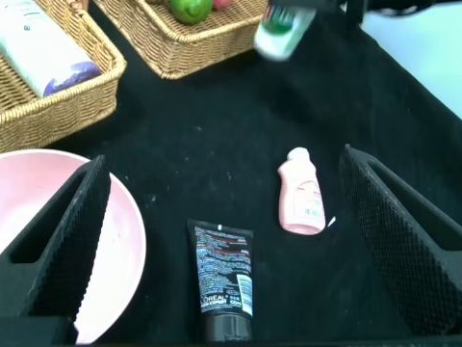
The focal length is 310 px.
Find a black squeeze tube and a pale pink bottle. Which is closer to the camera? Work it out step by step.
Black squeeze tube: at (220, 242), depth: about 31.7 cm
Pale pink bottle: at (302, 211), depth: about 35.3 cm
Comparison: 31.7 < 35.3
Closer: black squeeze tube
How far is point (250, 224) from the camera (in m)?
0.35
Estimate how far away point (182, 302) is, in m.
0.29
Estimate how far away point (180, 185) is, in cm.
34.5
